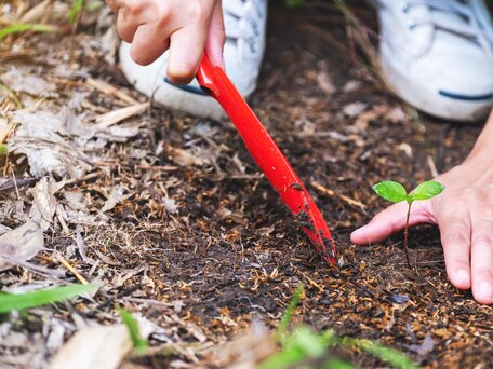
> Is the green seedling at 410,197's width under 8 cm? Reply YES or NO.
YES.
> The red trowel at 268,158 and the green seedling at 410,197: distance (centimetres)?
12.1 cm.
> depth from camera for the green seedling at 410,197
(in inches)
31.6 in.
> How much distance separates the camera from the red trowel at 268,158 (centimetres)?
84.7 cm.
